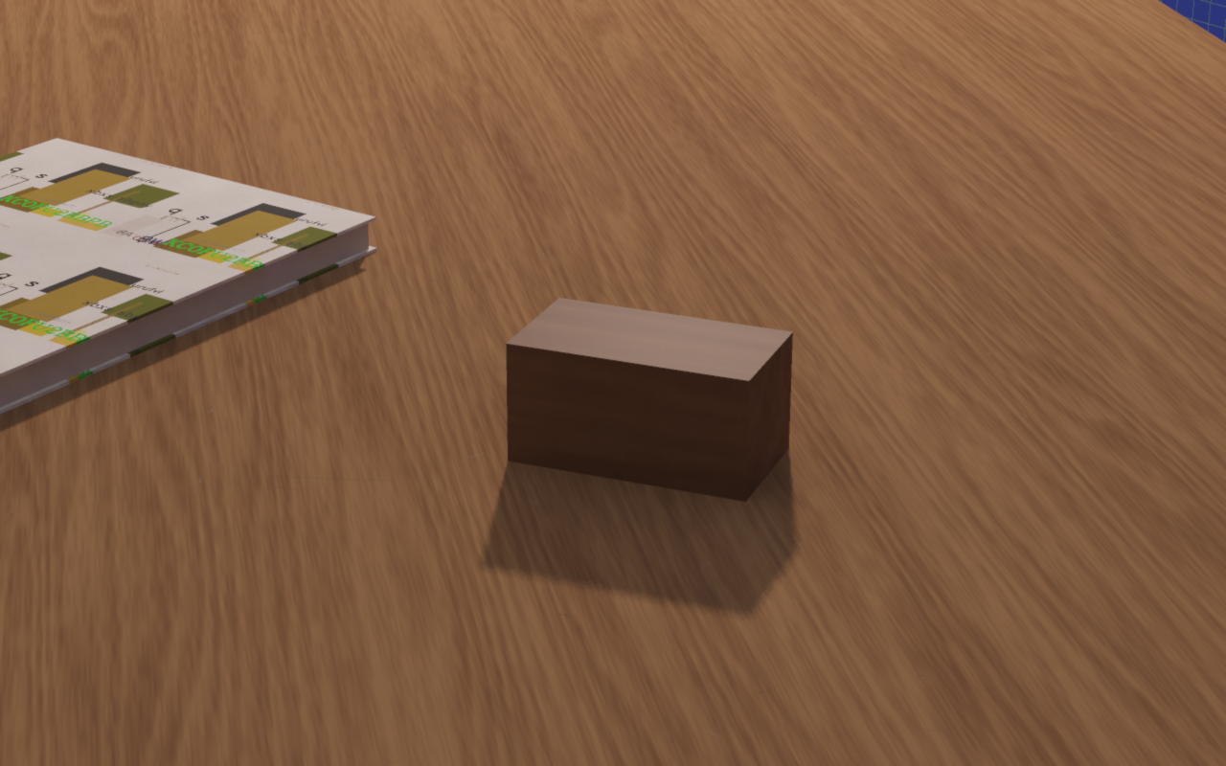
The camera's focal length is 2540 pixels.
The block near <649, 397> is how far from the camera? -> That's 631 millimeters.
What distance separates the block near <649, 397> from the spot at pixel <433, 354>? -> It comes to 108 millimeters.
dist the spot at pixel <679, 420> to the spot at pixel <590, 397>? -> They're about 24 millimeters apart.
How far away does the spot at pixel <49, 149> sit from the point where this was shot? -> I'd estimate 857 millimeters.
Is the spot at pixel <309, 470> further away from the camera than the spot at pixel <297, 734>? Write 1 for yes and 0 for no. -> 1
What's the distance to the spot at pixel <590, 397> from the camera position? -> 637 millimeters, roughly.
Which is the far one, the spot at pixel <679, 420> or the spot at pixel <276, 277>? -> The spot at pixel <276, 277> is the farther one.
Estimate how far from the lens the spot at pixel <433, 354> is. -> Roughly 720 millimeters from the viewpoint.
